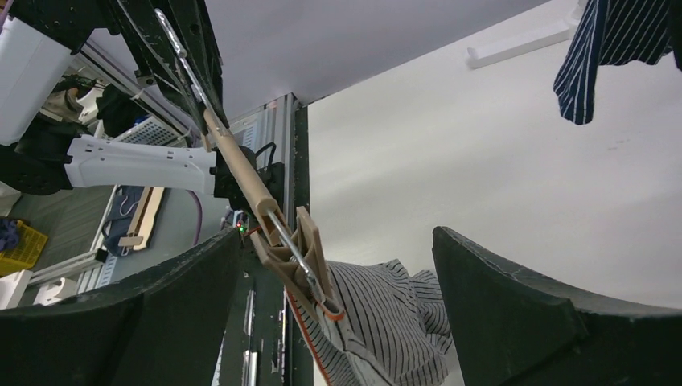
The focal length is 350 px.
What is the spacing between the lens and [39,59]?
1.172 feet

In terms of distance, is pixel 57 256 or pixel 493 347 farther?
pixel 57 256

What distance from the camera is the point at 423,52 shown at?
76.6 centimetres

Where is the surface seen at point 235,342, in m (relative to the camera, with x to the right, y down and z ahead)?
(-0.162, 0.232, 0.540)

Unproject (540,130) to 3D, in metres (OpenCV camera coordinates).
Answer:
(0.290, -0.092, 0.500)

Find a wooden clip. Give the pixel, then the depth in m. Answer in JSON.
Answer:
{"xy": [301, 257], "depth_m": 0.148}

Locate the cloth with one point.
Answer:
(386, 322)

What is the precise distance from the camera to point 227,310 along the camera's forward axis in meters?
0.13

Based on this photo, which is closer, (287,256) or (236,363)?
(287,256)

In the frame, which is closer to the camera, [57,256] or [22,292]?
[22,292]

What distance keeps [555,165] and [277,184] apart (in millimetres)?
458

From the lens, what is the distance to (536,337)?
71 millimetres

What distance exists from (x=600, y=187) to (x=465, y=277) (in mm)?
424

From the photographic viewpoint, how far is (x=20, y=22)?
0.33 meters

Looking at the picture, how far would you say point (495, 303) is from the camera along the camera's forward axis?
9.0 cm

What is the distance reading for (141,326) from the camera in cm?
7.4

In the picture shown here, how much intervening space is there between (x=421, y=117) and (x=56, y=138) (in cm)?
55.9

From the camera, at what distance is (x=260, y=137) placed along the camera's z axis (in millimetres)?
791

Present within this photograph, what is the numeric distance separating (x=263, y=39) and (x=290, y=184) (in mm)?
317
